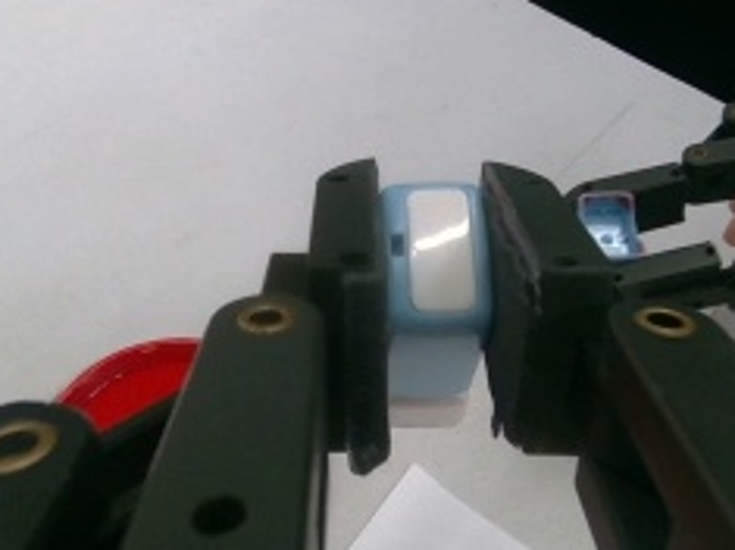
depth gap point <445, 85> vs point <70, 360> = 6.1 inches
the cap seen at <608, 220> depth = 8.3 inches
depth to point <458, 489> = 8.3 inches
point <592, 242> range from camera = 3.4 inches
closer: point <361, 235> or point <145, 185> = point <361, 235>
distance from point <70, 360> to the cap seen at <608, 220> = 6.9 inches
true distance point <458, 489> to point <145, 185> = 6.5 inches
direct distance point <361, 235>–point <445, 85> = 11.7 inches
